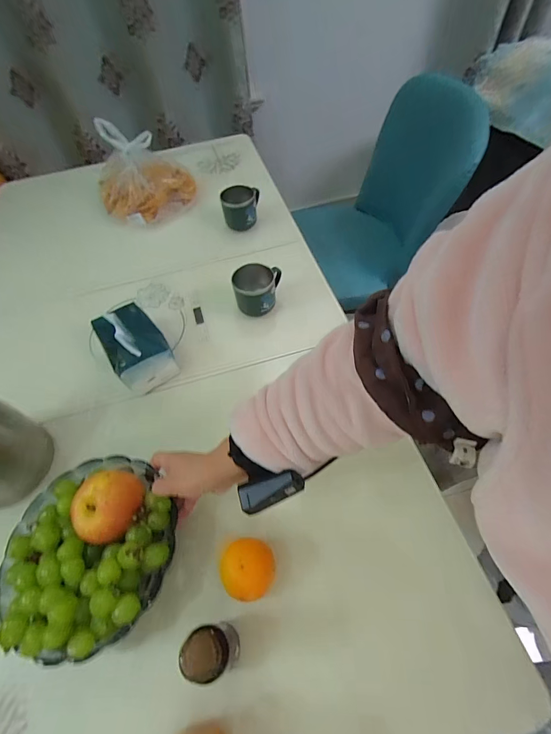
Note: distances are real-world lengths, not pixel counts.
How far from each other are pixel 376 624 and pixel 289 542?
14.8 cm

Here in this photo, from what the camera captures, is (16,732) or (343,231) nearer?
(16,732)

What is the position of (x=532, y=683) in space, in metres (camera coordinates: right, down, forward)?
(0.294, 0.363, 0.418)

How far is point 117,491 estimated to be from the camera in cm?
45.8

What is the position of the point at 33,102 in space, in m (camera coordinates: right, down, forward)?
(-0.905, -0.991, 1.364)

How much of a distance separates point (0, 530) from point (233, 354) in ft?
1.524

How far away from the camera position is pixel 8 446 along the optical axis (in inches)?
20.19

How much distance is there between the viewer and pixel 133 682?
433mm

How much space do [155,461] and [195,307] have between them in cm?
35.6

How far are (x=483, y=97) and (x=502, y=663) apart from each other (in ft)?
4.246

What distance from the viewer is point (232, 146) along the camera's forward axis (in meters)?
1.114

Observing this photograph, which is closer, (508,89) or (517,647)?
(517,647)

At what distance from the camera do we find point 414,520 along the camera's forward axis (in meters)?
0.540

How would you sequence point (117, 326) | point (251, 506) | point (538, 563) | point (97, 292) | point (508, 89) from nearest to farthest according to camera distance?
point (538, 563), point (251, 506), point (117, 326), point (97, 292), point (508, 89)

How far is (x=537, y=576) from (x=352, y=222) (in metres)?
1.259

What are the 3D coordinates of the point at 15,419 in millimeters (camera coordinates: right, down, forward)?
(-383, 77, 538)

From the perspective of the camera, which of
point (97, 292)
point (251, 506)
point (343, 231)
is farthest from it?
point (343, 231)

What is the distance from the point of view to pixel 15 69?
4.118 ft

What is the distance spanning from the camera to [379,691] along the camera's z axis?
0.427 metres

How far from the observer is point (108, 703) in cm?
42.1

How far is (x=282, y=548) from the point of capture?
528 millimetres

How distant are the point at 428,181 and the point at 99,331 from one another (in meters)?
1.122

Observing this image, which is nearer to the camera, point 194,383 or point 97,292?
point 194,383
